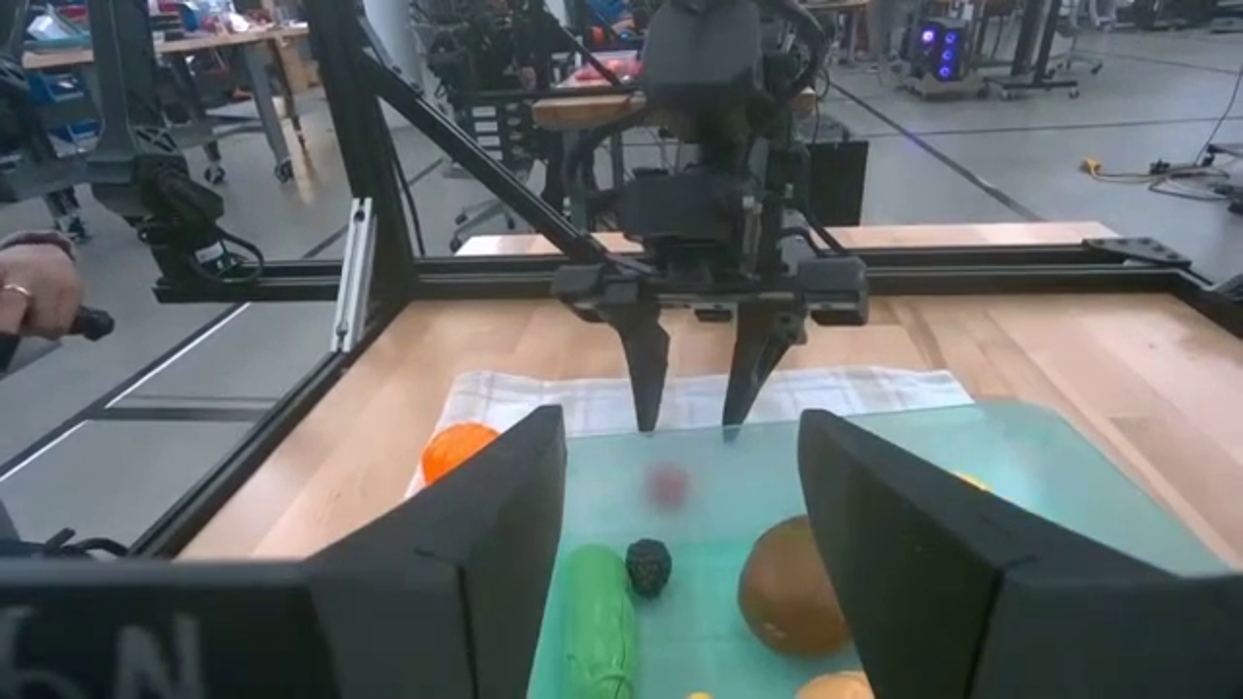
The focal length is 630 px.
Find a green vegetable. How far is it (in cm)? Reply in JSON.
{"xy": [603, 637], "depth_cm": 26.0}
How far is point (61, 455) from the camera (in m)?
1.91
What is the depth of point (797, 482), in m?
0.33
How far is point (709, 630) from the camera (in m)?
0.29
